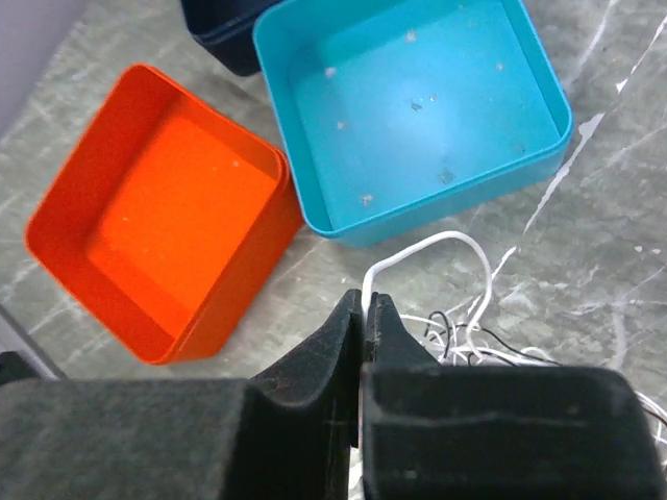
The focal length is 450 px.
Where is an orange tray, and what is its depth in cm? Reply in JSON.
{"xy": [166, 223], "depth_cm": 40.4}
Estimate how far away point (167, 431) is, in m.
0.03
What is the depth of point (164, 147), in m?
0.42
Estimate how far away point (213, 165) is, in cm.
39.8
